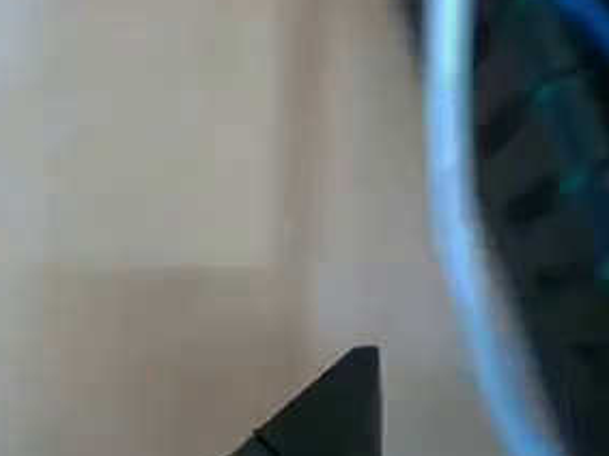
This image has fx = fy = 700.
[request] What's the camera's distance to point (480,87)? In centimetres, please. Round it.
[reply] 12 centimetres
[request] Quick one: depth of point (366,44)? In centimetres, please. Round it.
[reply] 15 centimetres
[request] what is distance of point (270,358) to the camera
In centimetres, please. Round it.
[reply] 13 centimetres
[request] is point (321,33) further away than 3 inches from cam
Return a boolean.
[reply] true
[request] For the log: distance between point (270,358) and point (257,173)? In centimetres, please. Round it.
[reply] 4 centimetres
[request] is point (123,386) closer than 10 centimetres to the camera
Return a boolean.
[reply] false
